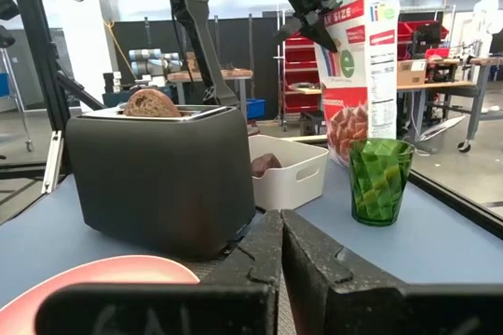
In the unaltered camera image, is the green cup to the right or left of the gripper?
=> right
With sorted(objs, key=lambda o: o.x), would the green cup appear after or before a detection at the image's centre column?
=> after
